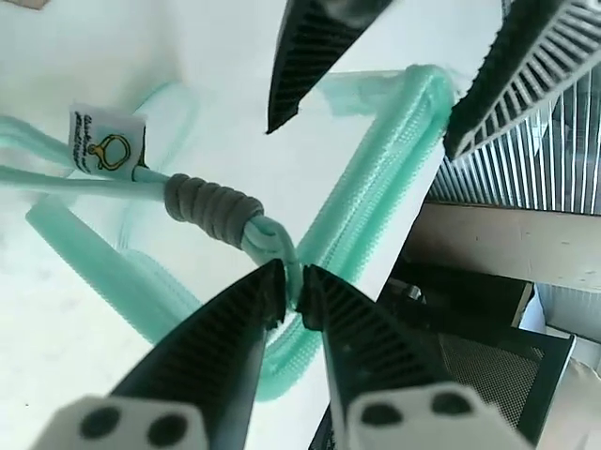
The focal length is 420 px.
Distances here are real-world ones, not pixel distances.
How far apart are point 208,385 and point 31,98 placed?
0.220 metres

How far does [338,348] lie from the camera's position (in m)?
0.099

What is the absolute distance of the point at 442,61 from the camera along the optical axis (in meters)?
0.590

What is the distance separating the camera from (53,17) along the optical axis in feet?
0.753

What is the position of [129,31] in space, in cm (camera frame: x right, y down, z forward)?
(-11.1, -12.0, 26.3)

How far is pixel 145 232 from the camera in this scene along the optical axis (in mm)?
308

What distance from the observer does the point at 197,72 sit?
306mm

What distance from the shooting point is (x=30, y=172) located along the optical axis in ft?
0.717

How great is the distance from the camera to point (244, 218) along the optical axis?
15.0 cm

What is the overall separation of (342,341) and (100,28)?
244 mm

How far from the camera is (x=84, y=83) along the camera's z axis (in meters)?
0.251

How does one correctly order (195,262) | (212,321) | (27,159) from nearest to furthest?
(212,321)
(27,159)
(195,262)

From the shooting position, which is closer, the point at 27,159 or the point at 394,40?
the point at 27,159

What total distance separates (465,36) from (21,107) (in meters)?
0.587

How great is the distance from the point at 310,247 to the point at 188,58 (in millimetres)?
211

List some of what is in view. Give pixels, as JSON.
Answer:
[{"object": "grey wrapped cord grip", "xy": [209, 202]}]

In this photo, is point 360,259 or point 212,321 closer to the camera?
point 212,321

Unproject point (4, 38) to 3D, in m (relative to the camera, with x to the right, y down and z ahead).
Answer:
(-0.156, -0.096, 0.215)
